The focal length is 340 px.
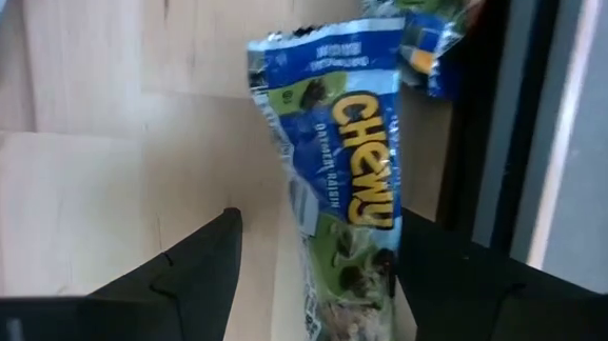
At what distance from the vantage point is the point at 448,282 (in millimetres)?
77

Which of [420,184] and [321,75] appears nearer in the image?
[321,75]

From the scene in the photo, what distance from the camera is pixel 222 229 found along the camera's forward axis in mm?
85

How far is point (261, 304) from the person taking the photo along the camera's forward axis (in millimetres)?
116

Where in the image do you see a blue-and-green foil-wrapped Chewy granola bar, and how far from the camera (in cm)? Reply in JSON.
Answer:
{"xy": [348, 201], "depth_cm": 8.5}

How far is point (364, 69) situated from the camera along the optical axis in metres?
0.08

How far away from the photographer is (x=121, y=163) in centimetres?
10.2

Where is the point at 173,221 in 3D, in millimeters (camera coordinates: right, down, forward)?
(-41, 16, 107)

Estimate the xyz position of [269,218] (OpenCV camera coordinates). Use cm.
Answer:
(-1.1, 1.5, 11.0)

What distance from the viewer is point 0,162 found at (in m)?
0.10

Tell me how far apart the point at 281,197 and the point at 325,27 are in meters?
0.05

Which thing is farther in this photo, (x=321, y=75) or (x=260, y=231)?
(x=260, y=231)

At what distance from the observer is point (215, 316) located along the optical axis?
0.08 meters

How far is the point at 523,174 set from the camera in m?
0.10

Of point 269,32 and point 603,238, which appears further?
point 603,238

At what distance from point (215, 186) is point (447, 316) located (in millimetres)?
72

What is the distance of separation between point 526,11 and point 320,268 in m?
0.09

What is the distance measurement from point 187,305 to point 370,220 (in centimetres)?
4.6
